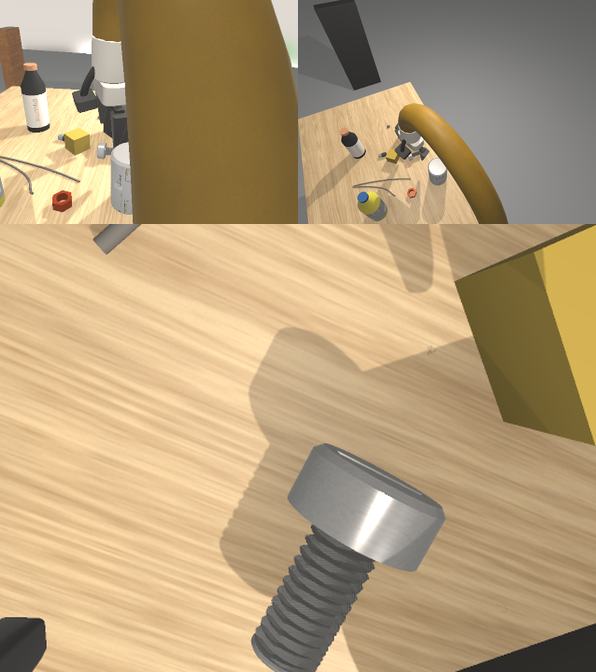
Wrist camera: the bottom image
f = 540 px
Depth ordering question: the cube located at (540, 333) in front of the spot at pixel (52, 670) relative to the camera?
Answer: yes
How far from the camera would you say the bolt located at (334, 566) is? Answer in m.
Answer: 0.134 m
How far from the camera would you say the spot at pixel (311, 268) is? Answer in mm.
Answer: 146 mm
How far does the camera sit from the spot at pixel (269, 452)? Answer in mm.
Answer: 154 mm
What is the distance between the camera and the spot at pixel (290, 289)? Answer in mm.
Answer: 147 mm
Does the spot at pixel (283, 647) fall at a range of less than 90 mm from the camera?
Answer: no
